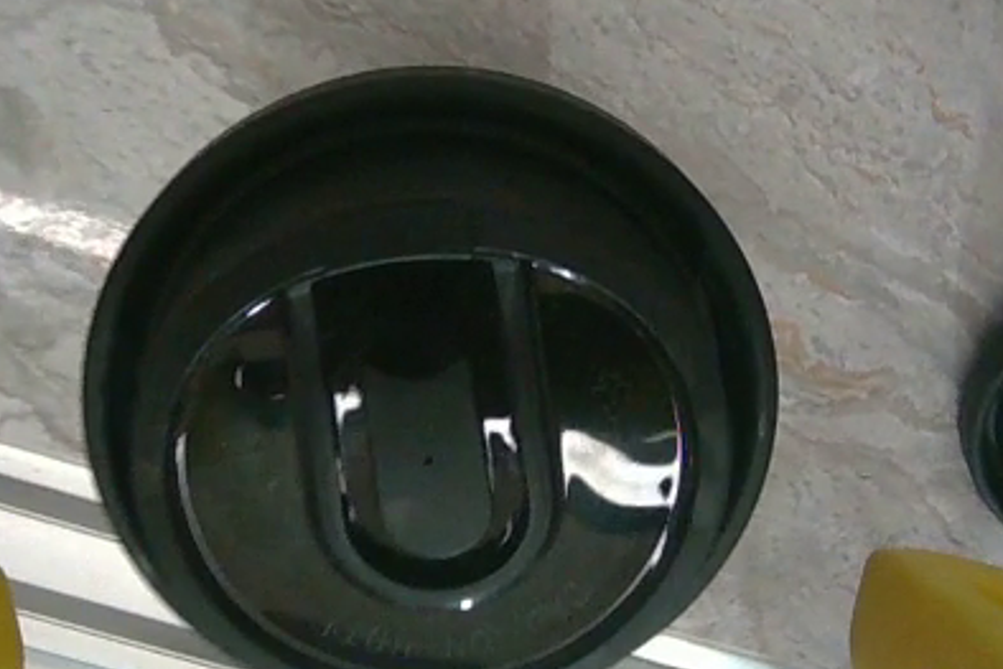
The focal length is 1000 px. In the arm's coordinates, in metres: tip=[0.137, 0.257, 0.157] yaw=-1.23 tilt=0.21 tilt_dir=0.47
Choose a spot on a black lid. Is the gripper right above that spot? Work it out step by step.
Black lid: at (428, 420)
Spot straight below the gripper: (440, 490)
Gap right in the image: about -0.001 m
Gap up in the image: about 0.009 m
Image right, in the arm's axes = (cos(yaw), sin(yaw)) = (cos(-1.23), sin(-1.23)) = (0.334, -0.942)
Image up, in the arm's axes = (-sin(yaw), cos(yaw)) = (0.942, 0.334)
Move = gap right * image right + gap up * image up = -0.001 * (0.334, -0.942) + 0.009 * (0.942, 0.334) = (0.008, 0.004) m
Target = tip + move = (0.137, 0.257) + (0.008, 0.004) = (0.145, 0.261) m
Distance to move = sqrt(0.008^2 + 0.004^2) = 0.009 m
Lined up (within 0.02 m)? 0.009 < 0.02, so yes
